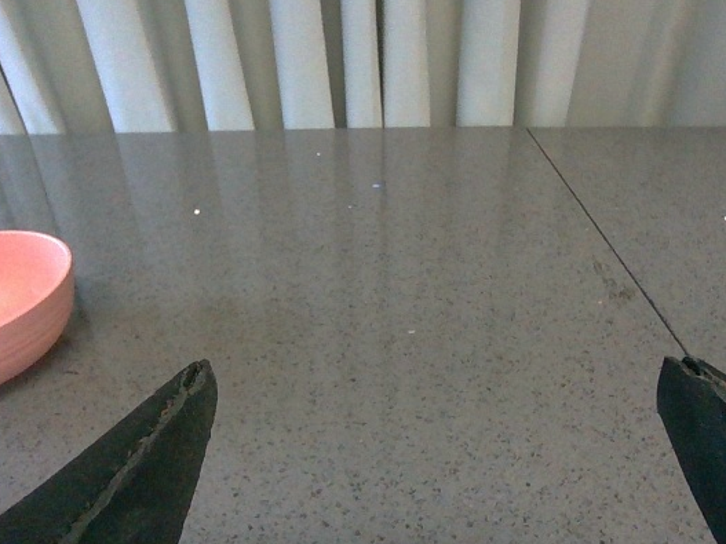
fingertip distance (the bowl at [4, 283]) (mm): 380
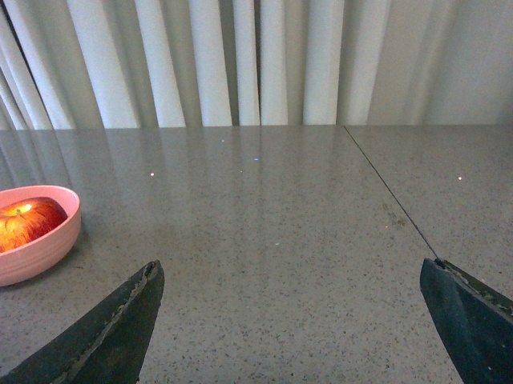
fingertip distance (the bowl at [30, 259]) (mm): 273
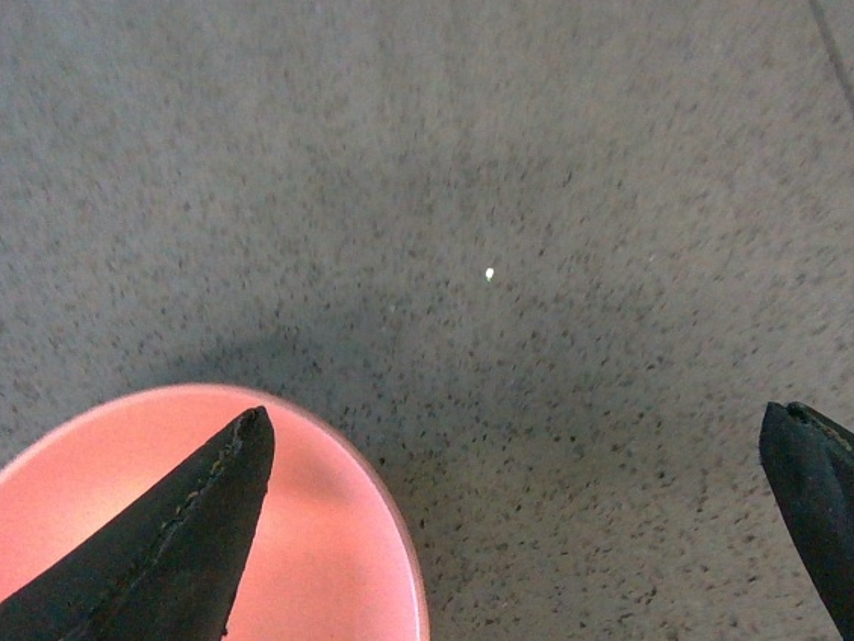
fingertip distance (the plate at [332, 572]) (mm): 127
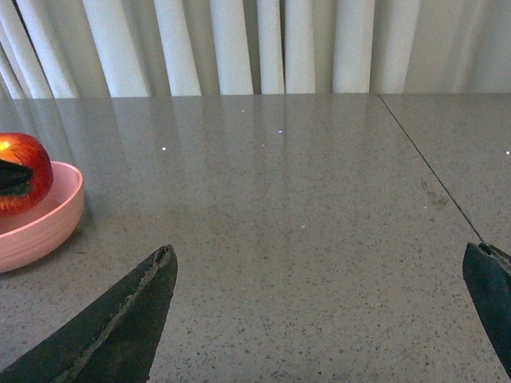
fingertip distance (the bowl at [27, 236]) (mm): 267
